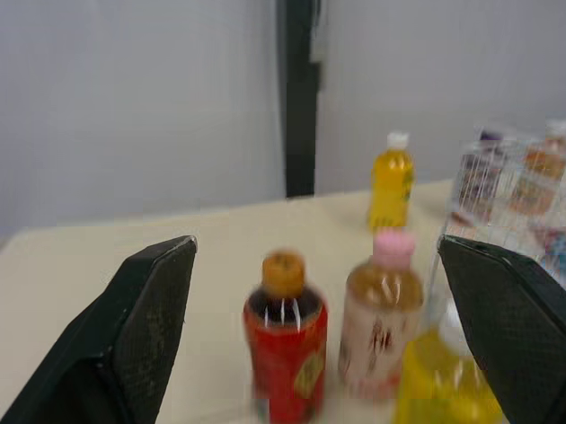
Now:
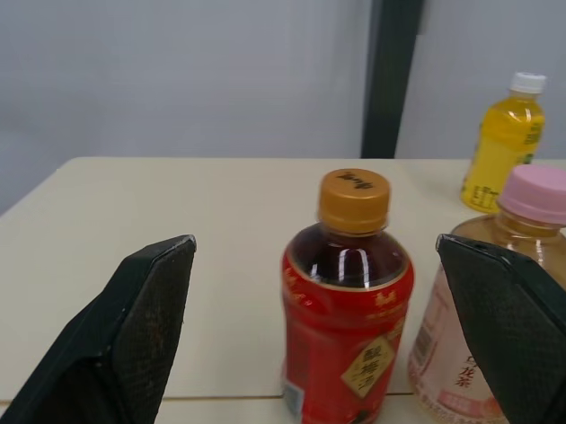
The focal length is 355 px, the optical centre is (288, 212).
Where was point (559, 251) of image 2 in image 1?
[406, 282]
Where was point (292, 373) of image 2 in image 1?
[259, 389]
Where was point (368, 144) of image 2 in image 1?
[290, 181]
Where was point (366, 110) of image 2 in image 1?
[284, 154]
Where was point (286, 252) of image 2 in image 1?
[246, 305]
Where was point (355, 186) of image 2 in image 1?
[283, 265]
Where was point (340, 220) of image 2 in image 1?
[277, 287]
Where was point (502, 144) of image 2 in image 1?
[388, 186]
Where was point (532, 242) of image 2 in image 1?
[392, 279]
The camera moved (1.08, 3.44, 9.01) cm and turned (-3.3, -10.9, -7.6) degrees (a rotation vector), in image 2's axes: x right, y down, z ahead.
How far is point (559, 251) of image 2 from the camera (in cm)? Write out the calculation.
Same point in image 1: (406, 282)
Lens distortion: small
Without the rotation = (406, 282) rotated by (3.3, 10.9, 7.6) degrees = (475, 287)
Disparity in x = 475 - 559 = -84 px
Pixels from centre = 475 - 288 = 187 px
Depth = (focal length × move right - pixels from centre × move ahead) / disparity = (355 × 1.08 - 187 × 9.01) / (-84) = (383.4 - 1684.87) / (-84) = -1301.47 / (-84) = 15.5 cm
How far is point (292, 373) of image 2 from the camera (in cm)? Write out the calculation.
Same point in image 1: (259, 389)
Lens distortion: small
Without the rotation = (259, 389) rotated by (3.3, 10.9, 7.6) degrees = (305, 363)
Disparity in x = 305 - 292 = 13 px
Pixels from centre = 305 - 288 = 17 px
Depth = (focal length × move right - pixels from centre × move ahead) / disparity = (355 × 1.08 - 17 × 9.01) / 13 = (383.4 - 153.17) / 13 = 230.23 / 13 = 17.7 cm
